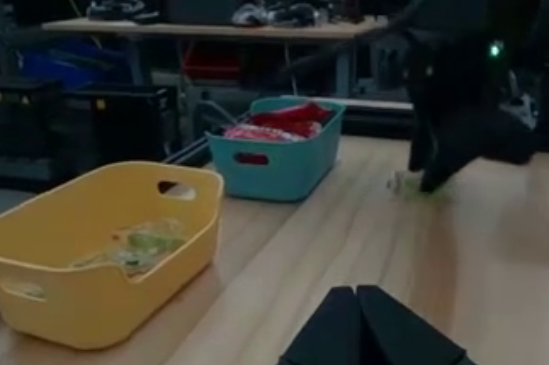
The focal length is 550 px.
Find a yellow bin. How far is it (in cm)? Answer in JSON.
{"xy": [79, 306], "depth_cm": 28.9}
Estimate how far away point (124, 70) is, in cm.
317.2
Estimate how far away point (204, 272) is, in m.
0.385
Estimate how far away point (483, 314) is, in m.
0.335
